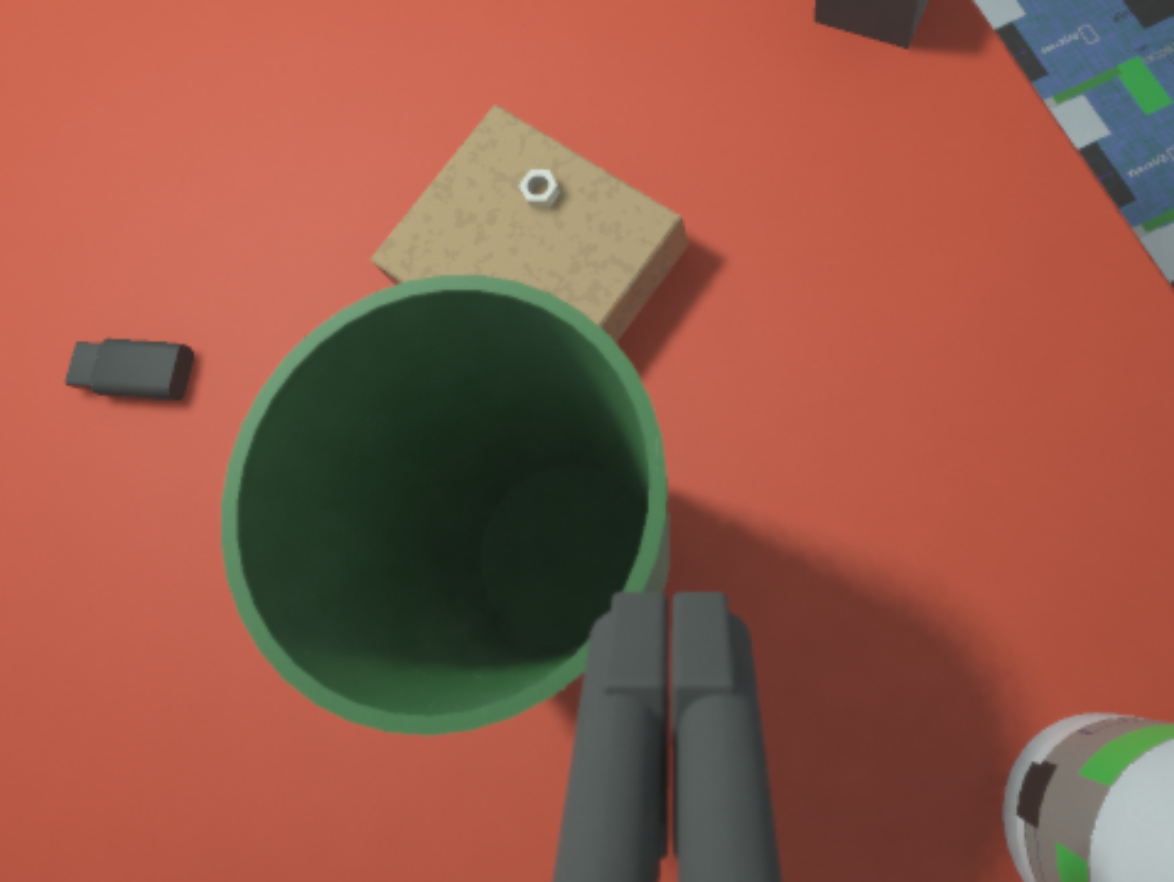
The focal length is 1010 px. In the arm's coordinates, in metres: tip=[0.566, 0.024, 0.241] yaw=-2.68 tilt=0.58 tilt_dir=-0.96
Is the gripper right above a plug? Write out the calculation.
Plug: pixel (131, 369)
Where the gripper would land: (728, 667)
Offset right in the image ≈ -0.179 m
Offset up in the image ≈ 0.085 m
Image right, in the arm's axes = (cos(yaw), sin(yaw)) = (cos(-2.68), sin(-2.68)) = (-0.895, -0.445)
Image up, in the arm's axes = (-sin(yaw), cos(yaw)) = (0.445, -0.895)
Move = offset right × image right + offset up × image up = -0.179 × (-0.895, -0.445) + 0.085 × (0.445, -0.895) = (0.198, 0.004) m
Target = tip + move = (0.566, 0.024) + (0.198, 0.004) = (0.764, 0.028) m
Length of the move = √(0.198² + 0.004²) = 0.198 m
Lined up (within 0.02 m)? 0.198 ≥ 0.02, so no
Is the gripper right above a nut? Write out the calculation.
Nut: pixel (531, 183)
Where the gripper would land: (728, 667)
Offset right in the image ≈ -0.052 m
Offset up in the image ≈ 0.133 m
Image right, in the arm's axes = (cos(yaw), sin(yaw)) = (cos(-2.68), sin(-2.68)) = (-0.895, -0.445)
Image up, in the arm's axes = (-sin(yaw), cos(yaw)) = (0.445, -0.895)
Move = offset right × image right + offset up × image up = -0.052 × (-0.895, -0.445) + 0.133 × (0.445, -0.895) = (0.106, -0.096) m
Target = tip + move = (0.566, 0.024) + (0.106, -0.096) = (0.672, -0.072) m
Length of the move = √(0.106² + (-0.096)²) = 0.143 m
Lined up (within 0.02 m)? 0.143 ≥ 0.02, so no
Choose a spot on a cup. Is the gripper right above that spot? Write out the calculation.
Cup: pixel (443, 504)
Where the gripper would land: (728, 667)
Offset right in the image ≈ -0.069 m
Offset up in the image ≈ 0.039 m
Image right, in the arm's axes = (cos(yaw), sin(yaw)) = (cos(-2.68), sin(-2.68)) = (-0.895, -0.445)
Image up, in the arm's axes = (-sin(yaw), cos(yaw)) = (0.445, -0.895)
Move = offset right × image right + offset up × image up = -0.069 × (-0.895, -0.445) + 0.039 × (0.445, -0.895) = (0.079, -0.004) m
Target = tip + move = (0.566, 0.024) + (0.079, -0.004) = (0.645, 0.020) m
Length of the move = √(0.079² + (-0.004)²) = 0.079 m
Lined up (within 0.02 m)? 0.079 ≥ 0.02, so no
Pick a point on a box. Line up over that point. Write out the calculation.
Box: pixel (551, 246)
Where the gripper would land: (728, 667)
Offset right in the image ≈ -0.046 m
Offset up in the image ≈ 0.113 m
Image right, in the arm's axes = (cos(yaw), sin(yaw)) = (cos(-2.68), sin(-2.68)) = (-0.895, -0.445)
Image up, in the arm's axes = (-sin(yaw), cos(yaw)) = (0.445, -0.895)
Move = offset right × image right + offset up × image up = -0.046 × (-0.895, -0.445) + 0.113 × (0.445, -0.895) = (0.091, -0.081) m
Target = tip + move = (0.566, 0.024) + (0.091, -0.081) = (0.657, -0.057) m
Length of the move = √(0.091² + (-0.081)²) = 0.122 m
Lined up already (within 0.02 m)? 0.122 ≥ 0.02, so no
